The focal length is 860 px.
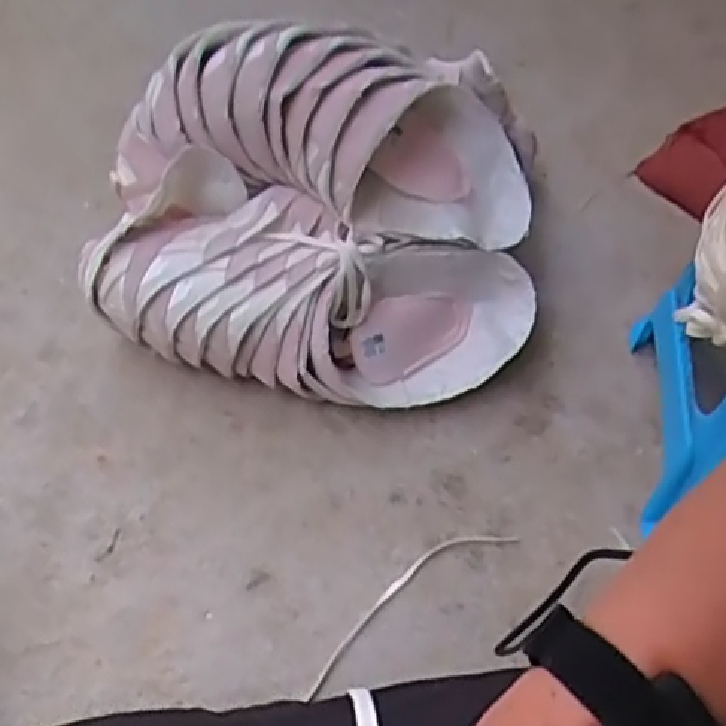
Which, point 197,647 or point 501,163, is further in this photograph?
point 501,163

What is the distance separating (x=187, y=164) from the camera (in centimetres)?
80.5

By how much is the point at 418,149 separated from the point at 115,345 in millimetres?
388

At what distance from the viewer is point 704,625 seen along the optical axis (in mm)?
269

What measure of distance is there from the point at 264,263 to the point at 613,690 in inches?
22.80

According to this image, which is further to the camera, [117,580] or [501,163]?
[501,163]

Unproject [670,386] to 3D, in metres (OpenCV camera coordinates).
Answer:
(0.291, 0.023, 0.817)

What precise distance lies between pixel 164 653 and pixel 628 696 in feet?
1.77

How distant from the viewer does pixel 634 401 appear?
92.2 centimetres

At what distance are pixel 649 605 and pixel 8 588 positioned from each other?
2.127 ft

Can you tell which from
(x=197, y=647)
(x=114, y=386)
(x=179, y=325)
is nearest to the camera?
(x=197, y=647)

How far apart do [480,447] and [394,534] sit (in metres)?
0.14

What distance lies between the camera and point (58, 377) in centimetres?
90.9

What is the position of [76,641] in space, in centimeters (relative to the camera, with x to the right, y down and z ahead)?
(-24.2, 23.6, 73.5)

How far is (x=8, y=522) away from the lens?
2.633ft

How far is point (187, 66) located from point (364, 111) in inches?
7.01

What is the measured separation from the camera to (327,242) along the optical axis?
81.3cm

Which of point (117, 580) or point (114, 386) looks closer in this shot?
point (117, 580)

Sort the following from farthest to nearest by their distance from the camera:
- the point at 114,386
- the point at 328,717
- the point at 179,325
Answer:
the point at 114,386
the point at 179,325
the point at 328,717

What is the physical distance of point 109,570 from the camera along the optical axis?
77.6 cm

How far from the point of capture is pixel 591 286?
1029 millimetres

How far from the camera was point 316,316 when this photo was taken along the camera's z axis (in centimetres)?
78.9

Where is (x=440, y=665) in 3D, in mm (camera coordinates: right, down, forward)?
(65, 254, 729)
